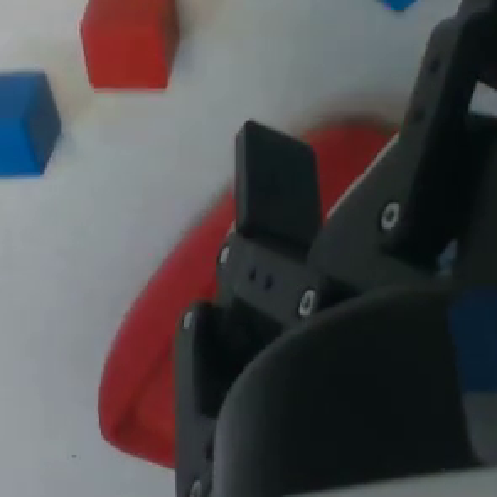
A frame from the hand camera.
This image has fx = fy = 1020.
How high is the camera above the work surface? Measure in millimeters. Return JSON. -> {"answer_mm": 312}
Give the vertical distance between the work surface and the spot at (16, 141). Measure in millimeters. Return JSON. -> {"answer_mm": 29}
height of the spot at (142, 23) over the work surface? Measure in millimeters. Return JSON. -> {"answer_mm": 28}
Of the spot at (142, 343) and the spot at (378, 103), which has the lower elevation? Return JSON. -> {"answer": "spot at (378, 103)"}
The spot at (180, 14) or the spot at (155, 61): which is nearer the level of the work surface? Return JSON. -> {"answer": "spot at (180, 14)"}
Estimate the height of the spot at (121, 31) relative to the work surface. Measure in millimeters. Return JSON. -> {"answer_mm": 29}
